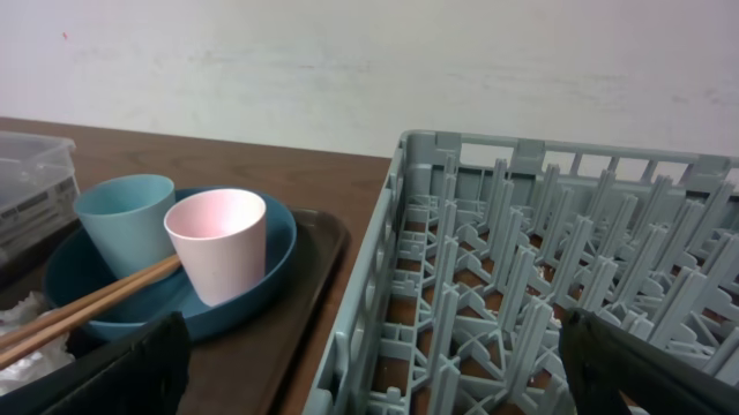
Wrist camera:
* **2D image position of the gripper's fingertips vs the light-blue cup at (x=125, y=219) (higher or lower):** Lower
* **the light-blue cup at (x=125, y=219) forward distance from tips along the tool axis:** 18.5 centimeters
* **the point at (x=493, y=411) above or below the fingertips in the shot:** Below
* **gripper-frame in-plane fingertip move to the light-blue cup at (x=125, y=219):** Left by 18.8 centimeters, down by 5.8 centimeters
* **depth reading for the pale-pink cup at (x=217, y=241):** 26.6 centimeters
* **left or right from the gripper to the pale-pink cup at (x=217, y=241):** Left
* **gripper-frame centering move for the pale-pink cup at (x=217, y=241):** Left by 10.6 centimeters, down by 6.2 centimeters
